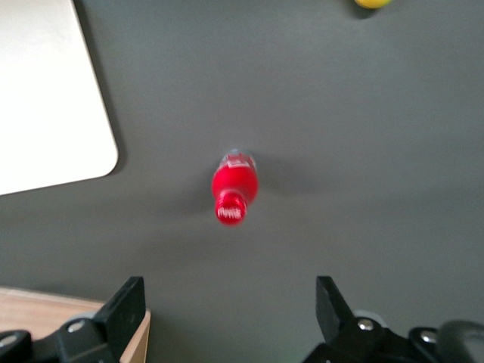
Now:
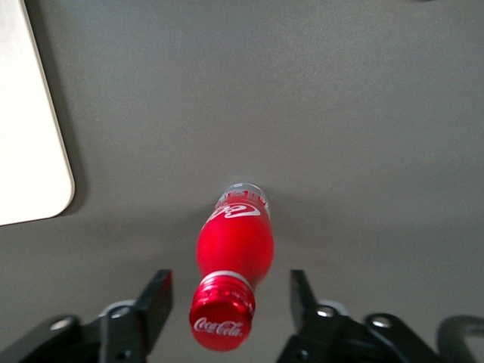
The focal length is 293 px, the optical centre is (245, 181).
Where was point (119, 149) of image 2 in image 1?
[149, 126]
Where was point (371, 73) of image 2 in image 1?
[327, 68]
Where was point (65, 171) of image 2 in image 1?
[111, 143]
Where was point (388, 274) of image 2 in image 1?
[342, 212]
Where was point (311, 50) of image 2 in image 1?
[284, 52]
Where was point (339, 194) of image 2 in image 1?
[306, 155]
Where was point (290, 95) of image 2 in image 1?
[270, 85]
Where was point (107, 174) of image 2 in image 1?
[141, 144]
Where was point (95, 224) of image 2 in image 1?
[133, 181]
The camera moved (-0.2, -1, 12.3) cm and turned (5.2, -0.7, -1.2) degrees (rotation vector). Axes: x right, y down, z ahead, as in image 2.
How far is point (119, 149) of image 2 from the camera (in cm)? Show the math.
Same point in image 1: (149, 126)
Lens distortion: small
Without the rotation = (149, 126) rotated by (-5.2, 0.7, 1.2) degrees = (155, 151)
Parallax in x = 155 - 119 = 36 px
Pixels from centre = 155 - 245 = -90 px
Depth = (focal length * move right - pixels from centre * move ahead) / parallax = (293 * (-0.2) - (-90) * 12.3) / 36 = (-58.6 - (-1107)) / 36 = 1048.4 / 36 = 29.1 cm
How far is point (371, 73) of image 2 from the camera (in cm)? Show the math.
Same point in image 1: (327, 68)
Lens distortion: small
Without the rotation = (327, 68) rotated by (-5.2, 0.7, 1.2) degrees = (330, 99)
Parallax in x = 330 - 371 = -41 px
Pixels from centre = 330 - 245 = 85 px
Depth = (focal length * move right - pixels from centre * move ahead) / parallax = (293 * (-0.2) - 85 * 12.3) / (-41) = (-58.6 - 1045.5) / (-41) = -1104.1 / (-41) = 26.9 cm
